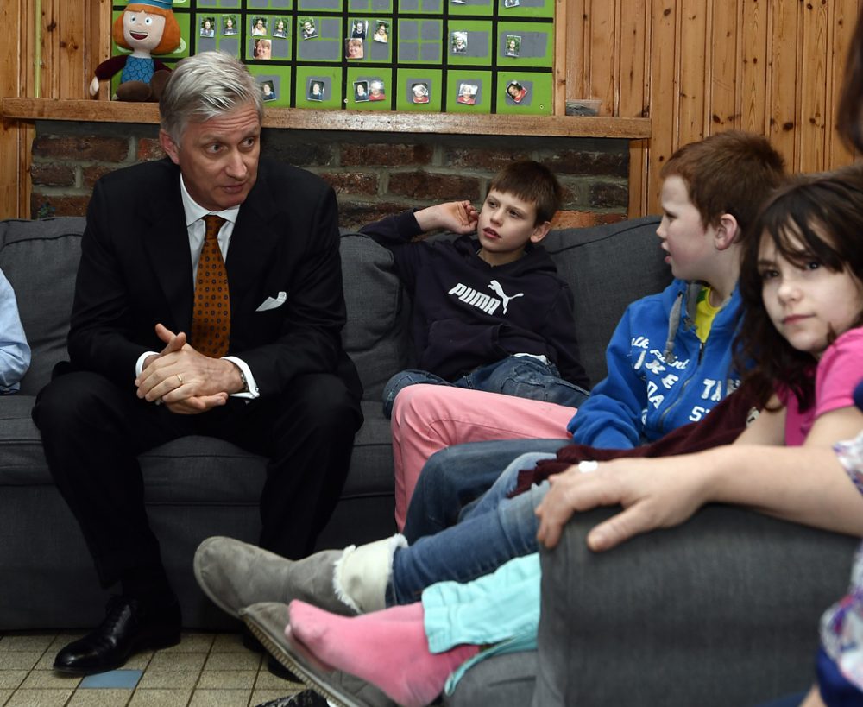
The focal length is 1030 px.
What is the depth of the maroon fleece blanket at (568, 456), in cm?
146.6
